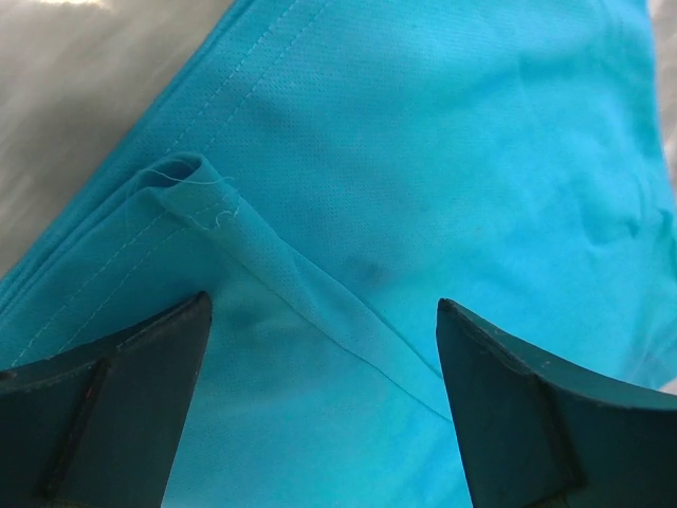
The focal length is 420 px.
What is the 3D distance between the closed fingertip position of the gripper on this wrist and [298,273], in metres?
0.02

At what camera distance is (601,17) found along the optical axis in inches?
7.96

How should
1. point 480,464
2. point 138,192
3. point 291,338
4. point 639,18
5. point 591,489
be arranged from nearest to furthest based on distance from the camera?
point 591,489
point 480,464
point 138,192
point 291,338
point 639,18

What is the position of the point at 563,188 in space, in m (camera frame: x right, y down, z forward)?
(0.131, -0.039, 0.237)

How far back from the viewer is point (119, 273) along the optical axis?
131 mm

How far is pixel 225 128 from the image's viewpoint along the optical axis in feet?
0.44

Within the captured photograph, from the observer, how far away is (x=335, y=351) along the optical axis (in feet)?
0.61

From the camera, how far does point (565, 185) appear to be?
237 mm

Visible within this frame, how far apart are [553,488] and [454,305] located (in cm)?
6.7

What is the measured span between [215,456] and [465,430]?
10.8cm

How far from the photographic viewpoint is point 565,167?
23.3 cm

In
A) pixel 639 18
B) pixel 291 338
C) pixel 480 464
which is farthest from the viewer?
pixel 639 18

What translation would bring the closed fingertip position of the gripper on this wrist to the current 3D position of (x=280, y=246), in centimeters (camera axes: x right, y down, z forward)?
(-1.5, -2.2, 0.6)

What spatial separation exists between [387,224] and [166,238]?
0.09 m

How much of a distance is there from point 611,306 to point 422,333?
0.18 m

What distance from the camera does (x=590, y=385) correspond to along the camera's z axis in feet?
0.24

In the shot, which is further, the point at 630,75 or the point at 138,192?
the point at 630,75

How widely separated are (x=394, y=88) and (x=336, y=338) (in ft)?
0.34

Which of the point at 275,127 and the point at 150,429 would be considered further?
the point at 275,127

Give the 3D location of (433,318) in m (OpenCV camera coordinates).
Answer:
(0.049, 0.032, 0.213)

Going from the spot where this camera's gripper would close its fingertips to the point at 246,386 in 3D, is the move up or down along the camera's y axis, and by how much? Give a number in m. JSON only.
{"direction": "down", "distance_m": 0.035}

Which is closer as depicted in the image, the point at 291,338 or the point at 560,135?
the point at 291,338

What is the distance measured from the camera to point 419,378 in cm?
21.8

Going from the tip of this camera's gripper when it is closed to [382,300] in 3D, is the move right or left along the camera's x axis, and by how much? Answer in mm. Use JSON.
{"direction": "right", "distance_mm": 27}

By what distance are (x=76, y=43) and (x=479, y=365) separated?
0.434ft

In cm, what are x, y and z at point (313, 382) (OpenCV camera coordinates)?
(-1.0, 5.6, 18.3)

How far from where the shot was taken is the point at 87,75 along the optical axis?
11.0 cm
